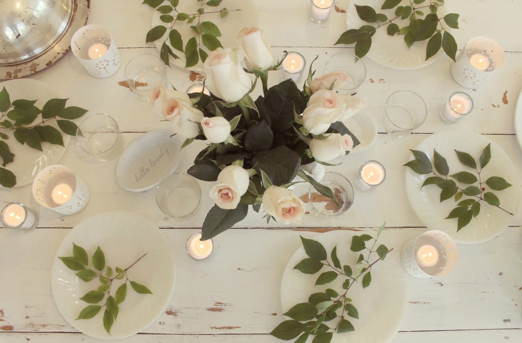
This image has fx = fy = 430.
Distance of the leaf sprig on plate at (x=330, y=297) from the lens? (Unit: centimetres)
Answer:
66.8 cm
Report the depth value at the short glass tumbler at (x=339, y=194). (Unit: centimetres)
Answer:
73.7 cm
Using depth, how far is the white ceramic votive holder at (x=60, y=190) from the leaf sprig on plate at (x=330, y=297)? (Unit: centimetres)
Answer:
47.1 cm
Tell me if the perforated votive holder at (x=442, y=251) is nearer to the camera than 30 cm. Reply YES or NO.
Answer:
NO
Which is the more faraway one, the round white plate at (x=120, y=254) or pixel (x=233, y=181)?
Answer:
the round white plate at (x=120, y=254)
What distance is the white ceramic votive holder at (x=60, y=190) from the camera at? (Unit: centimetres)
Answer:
70.7 cm
